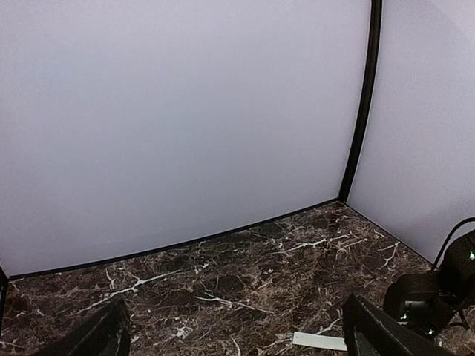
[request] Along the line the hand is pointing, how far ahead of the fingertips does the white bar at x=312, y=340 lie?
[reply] 18.5 centimeters along the approach axis.
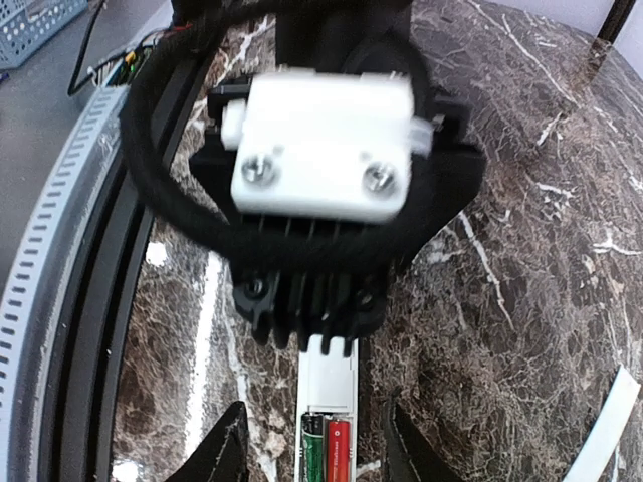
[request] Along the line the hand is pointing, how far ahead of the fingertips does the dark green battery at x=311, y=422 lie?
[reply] 3.3 centimeters along the approach axis.
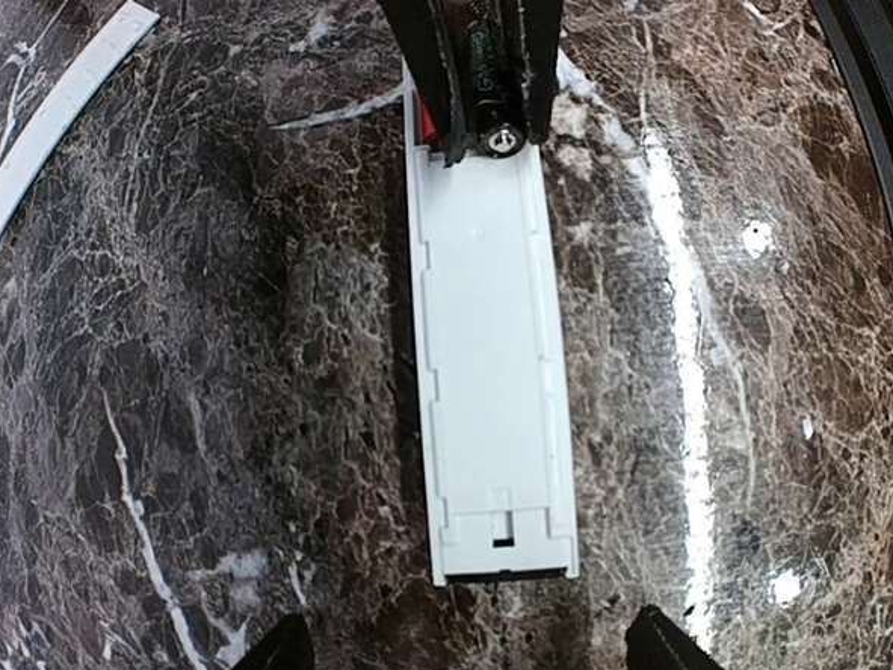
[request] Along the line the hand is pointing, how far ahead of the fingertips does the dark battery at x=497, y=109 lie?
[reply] 3.7 centimeters along the approach axis.
